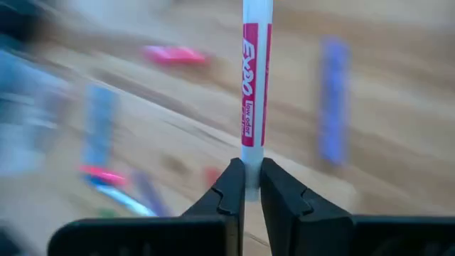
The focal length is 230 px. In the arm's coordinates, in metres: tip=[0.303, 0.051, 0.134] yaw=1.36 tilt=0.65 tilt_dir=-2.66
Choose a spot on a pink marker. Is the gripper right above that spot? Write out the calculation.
Pink marker: at (252, 121)
Where the gripper would land: (304, 161)
Offset right in the picture ≈ 0.007 m (as if seen from straight overhead; perspective puts the point's pixel left of the landing spot)
Offset up in the picture ≈ 0.018 m
Picture right, in the arm's axes = (cos(yaw), sin(yaw)) = (cos(1.36), sin(1.36)) = (0.209, 0.978)
Picture up, in the arm's axes = (-sin(yaw), cos(yaw)) = (-0.978, 0.209)
Move = offset right × picture right + offset up × picture up = 0.007 × (0.209, 0.978) + 0.018 × (-0.978, 0.209) = (-0.016, 0.011) m
Goal = tip + move = (0.303, 0.051) + (-0.016, 0.011) = (0.287, 0.062) m
Length of the move = √((-0.016)² + 0.011²) = 0.019 m
Lined up (within 0.02 m)? 0.019 < 0.02, so yes
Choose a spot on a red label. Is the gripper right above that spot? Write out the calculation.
Red label: at (250, 27)
Where the gripper would land: (304, 161)
Offset right in the picture ≈ 0.012 m (as if seen from straight overhead; perspective puts the point's pixel left of the landing spot)
Offset up in the picture ≈ 0.049 m
Picture right, in the arm's axes = (cos(yaw), sin(yaw)) = (cos(1.36), sin(1.36)) = (0.209, 0.978)
Picture up, in the arm's axes = (-sin(yaw), cos(yaw)) = (-0.978, 0.209)
Move = offset right × picture right + offset up × picture up = 0.012 × (0.209, 0.978) + 0.049 × (-0.978, 0.209) = (-0.045, 0.022) m
Goal = tip + move = (0.303, 0.051) + (-0.045, 0.022) = (0.258, 0.073) m
Length of the move = √((-0.045)² + 0.022²) = 0.050 m
Lined up (within 0.02 m)? 0.050 ≥ 0.02, so no
